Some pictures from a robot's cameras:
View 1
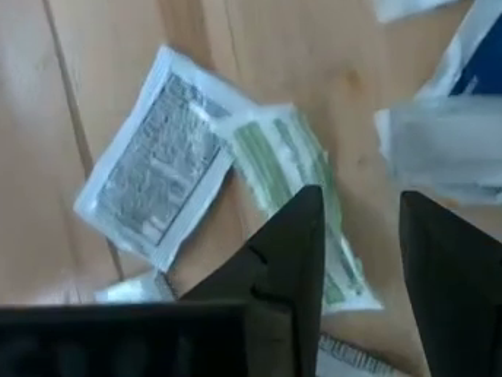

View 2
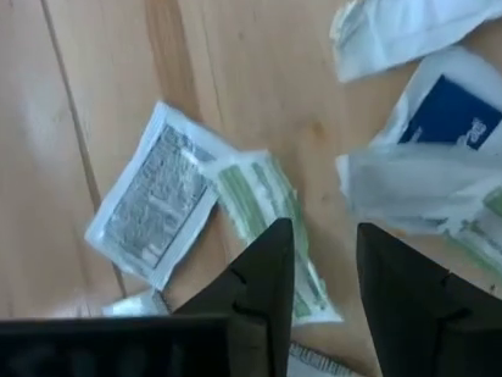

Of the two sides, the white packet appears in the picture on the left.
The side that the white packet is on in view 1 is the left.
